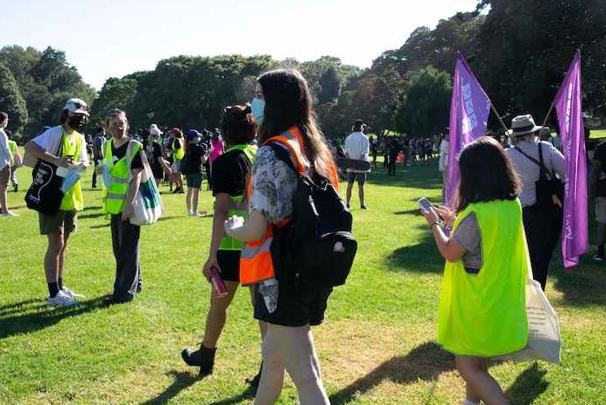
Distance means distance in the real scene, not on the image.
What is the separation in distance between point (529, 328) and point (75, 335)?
384 cm

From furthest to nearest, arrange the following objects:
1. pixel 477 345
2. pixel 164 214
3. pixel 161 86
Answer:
pixel 161 86, pixel 164 214, pixel 477 345

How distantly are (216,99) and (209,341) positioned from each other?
201 feet

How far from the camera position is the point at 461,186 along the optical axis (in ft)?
10.7

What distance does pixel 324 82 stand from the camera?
72.7 meters

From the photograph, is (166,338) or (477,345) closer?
(477,345)

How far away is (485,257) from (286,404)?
1687 millimetres

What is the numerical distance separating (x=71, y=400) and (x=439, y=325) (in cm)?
254

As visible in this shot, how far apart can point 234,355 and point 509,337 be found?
7.55ft

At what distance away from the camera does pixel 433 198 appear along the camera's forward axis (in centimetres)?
1699

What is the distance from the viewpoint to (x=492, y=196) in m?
3.15

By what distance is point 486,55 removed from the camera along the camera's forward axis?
87.8 ft

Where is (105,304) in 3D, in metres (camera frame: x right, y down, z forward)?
(-2.10, 1.08, 5.95)

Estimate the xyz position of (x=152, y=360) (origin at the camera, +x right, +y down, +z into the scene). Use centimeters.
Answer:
(-122, 128, 457)

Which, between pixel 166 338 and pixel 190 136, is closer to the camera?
pixel 166 338

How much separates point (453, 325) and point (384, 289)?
3.27 meters

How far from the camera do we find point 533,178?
4.99 m

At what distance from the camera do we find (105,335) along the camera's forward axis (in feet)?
16.7

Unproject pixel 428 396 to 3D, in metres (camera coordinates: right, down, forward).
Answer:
(0.88, 1.35, 3.97)

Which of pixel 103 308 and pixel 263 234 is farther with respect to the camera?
pixel 103 308

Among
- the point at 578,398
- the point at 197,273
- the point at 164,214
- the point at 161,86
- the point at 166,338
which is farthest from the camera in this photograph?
the point at 161,86

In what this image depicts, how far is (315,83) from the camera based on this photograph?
201 feet

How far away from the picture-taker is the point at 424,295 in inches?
249
